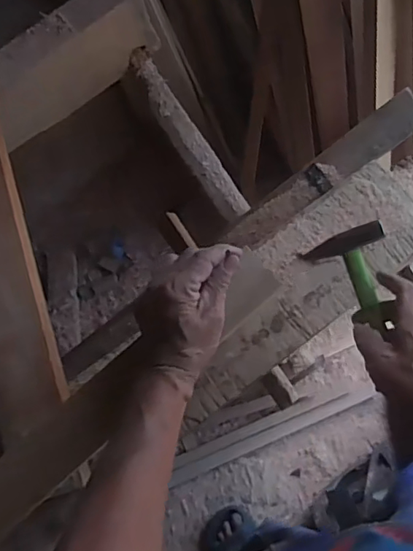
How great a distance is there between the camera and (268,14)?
0.899 metres

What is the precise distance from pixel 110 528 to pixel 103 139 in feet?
3.732

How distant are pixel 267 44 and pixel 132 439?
2.537ft

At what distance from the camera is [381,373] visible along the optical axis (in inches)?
18.82

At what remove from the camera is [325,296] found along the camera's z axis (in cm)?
65.9

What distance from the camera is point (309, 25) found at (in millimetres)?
913

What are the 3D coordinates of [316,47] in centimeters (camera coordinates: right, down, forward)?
(20.6, -42.6, 95.7)

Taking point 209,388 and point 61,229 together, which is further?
point 61,229

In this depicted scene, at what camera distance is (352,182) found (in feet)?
2.254

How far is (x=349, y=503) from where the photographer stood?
1.109 metres

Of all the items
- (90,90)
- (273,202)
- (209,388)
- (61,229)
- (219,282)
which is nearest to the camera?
(219,282)

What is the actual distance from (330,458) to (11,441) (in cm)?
84.1

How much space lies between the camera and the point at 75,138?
1352 millimetres

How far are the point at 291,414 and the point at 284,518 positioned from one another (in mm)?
227

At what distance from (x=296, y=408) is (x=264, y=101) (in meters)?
0.716

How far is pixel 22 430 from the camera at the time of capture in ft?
2.113

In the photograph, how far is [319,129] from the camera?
1130mm

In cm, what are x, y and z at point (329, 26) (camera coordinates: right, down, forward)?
(22.1, -44.6, 91.3)

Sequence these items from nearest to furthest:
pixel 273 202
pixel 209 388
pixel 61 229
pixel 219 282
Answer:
pixel 219 282, pixel 209 388, pixel 273 202, pixel 61 229

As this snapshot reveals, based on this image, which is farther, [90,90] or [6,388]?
[90,90]

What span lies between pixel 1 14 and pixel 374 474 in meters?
1.120

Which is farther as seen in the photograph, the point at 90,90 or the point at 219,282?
the point at 90,90

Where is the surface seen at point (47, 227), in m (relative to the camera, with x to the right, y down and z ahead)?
(-0.396, -0.126, 1.391)
